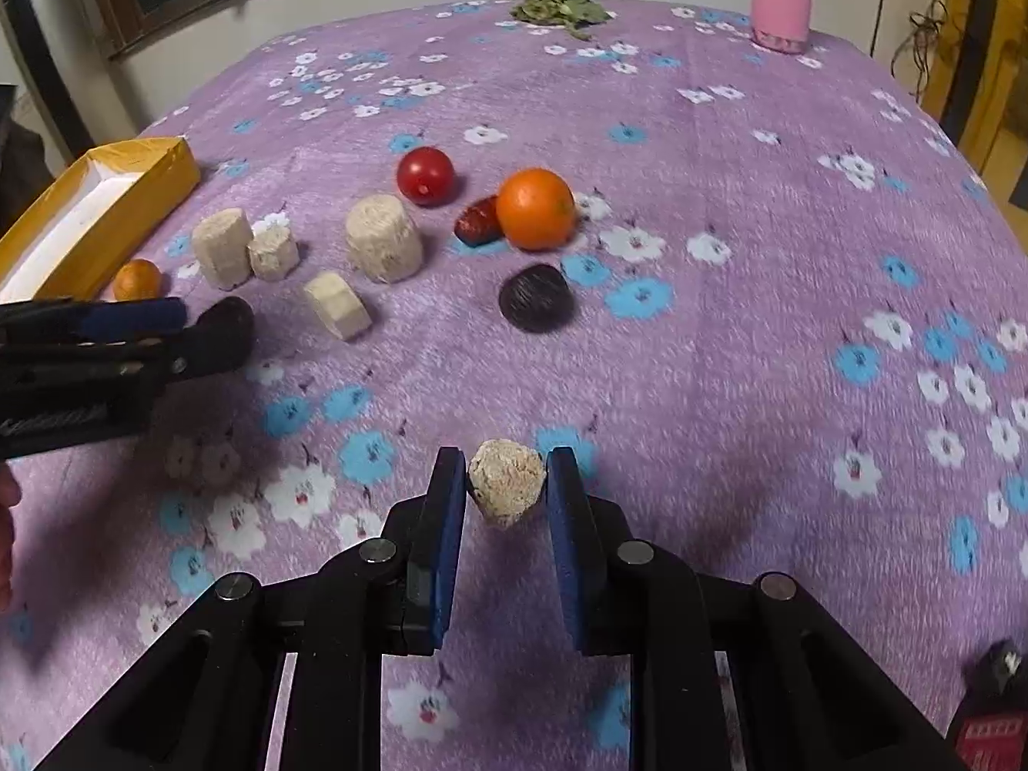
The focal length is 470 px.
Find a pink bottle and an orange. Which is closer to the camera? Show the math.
Pink bottle: pixel (771, 18), depth ≈ 34.1 cm
Orange: pixel (535, 206), depth ≈ 18.2 cm
Comparison: 18.2 < 34.1
Closer: orange
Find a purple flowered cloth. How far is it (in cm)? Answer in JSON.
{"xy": [813, 365], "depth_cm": 15.0}
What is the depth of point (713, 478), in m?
0.132
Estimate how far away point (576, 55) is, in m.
0.355
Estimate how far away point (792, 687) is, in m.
0.041
